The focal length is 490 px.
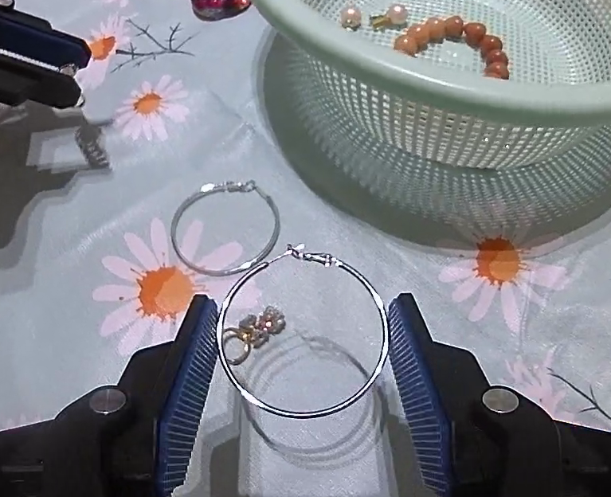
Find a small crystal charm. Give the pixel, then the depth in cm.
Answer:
(254,330), 18.0 cm

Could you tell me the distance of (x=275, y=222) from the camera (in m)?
0.202

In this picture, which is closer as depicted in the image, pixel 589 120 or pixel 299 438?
pixel 589 120

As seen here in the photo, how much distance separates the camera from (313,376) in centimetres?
17.1

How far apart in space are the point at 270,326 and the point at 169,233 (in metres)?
0.060

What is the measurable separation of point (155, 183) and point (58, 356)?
0.089 meters

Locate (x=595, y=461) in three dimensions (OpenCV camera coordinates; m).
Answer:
(0.050, 0.039, 0.069)

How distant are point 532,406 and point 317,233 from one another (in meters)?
0.130

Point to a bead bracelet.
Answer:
(457, 40)

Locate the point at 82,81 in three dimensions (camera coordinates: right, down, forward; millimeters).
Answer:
(-128, -93, 248)

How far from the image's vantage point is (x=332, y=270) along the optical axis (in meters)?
0.191

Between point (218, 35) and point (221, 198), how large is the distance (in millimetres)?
111

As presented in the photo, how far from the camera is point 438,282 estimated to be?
7.29 inches

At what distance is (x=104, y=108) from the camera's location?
0.236m

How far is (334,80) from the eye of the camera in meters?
0.182

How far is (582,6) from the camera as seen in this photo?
226mm

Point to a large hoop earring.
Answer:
[302,334]

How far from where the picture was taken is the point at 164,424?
0.257ft

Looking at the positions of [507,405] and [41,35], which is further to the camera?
[41,35]
